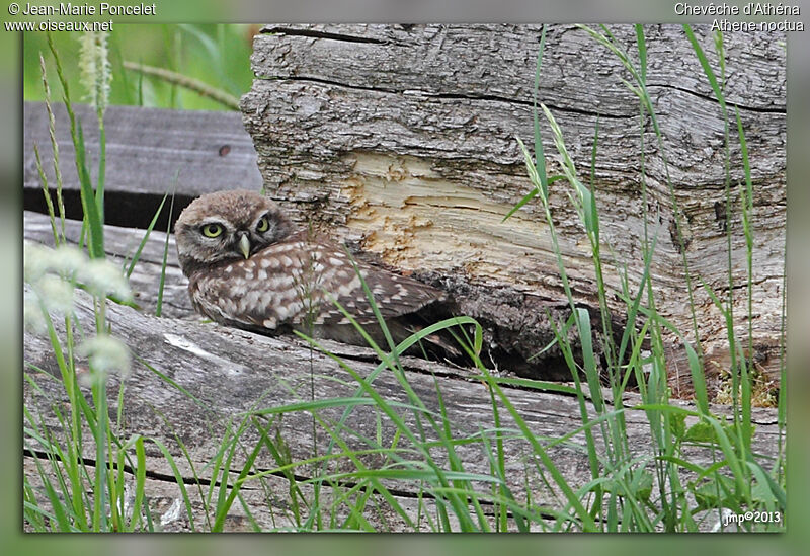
> What's the depth of the weathered wooden log at pixel (288, 380) in this frame? Answer in a sentence.
In this image, the depth of the weathered wooden log at pixel (288, 380) is roughly 1028 mm.
> What depth would a depth sensor at the camera report for the point at (504, 262)? Answer in a sentence.
The point at (504, 262) is at a depth of 1038 mm.
> From where this photo was taken, how far away is the gray wood plank at pixel (146, 149)? Answer in a sentence.
The gray wood plank at pixel (146, 149) appears at a camera distance of 1092 mm.
